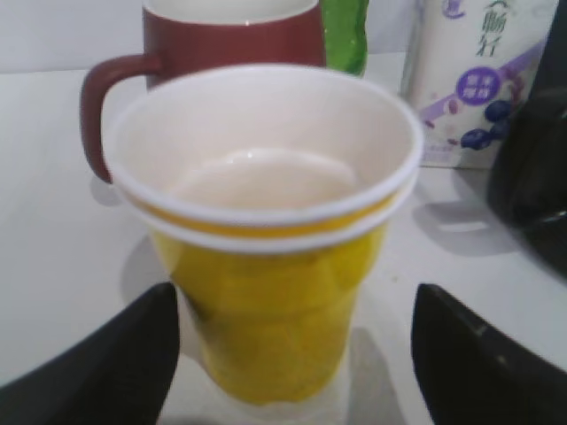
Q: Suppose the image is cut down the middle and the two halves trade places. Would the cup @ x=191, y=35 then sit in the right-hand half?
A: Yes
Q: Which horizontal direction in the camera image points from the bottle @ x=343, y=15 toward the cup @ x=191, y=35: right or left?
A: Left
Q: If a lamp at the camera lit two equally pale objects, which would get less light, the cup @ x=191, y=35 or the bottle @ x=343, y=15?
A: The bottle
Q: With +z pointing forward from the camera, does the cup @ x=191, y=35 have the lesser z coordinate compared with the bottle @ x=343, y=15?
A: Yes
